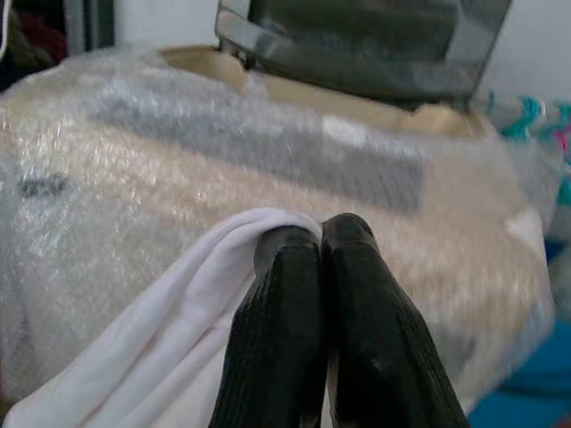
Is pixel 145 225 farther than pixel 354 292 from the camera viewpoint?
Yes

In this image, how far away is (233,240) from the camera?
0.302 ft

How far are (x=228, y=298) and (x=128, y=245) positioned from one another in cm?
22.5

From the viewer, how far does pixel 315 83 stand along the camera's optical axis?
1.875 feet

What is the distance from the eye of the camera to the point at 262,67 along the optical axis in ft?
1.908

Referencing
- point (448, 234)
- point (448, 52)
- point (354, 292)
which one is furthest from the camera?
point (448, 52)

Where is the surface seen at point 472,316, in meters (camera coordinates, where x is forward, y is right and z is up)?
(0.253, 0.131, -0.075)

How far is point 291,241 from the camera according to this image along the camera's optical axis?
7.9cm

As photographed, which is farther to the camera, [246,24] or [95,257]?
[246,24]

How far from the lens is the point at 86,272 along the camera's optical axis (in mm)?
297

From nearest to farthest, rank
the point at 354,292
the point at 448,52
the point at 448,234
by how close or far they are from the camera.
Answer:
the point at 354,292 → the point at 448,234 → the point at 448,52

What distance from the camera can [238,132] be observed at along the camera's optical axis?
0.325 m

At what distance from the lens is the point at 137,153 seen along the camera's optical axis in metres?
0.287

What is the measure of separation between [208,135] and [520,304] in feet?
0.917

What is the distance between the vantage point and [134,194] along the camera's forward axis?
0.288 m

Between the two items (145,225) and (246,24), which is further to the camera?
(246,24)

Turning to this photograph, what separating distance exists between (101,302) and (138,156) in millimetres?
124

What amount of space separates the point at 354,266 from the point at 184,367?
0.065 m

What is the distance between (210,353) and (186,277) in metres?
0.024

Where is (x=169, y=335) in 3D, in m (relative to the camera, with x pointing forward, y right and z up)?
(0.105, -0.034, -0.037)

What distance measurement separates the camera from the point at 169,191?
0.922ft

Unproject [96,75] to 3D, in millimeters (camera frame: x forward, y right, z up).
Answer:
(354, -186, 132)

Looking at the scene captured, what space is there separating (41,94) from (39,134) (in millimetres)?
41
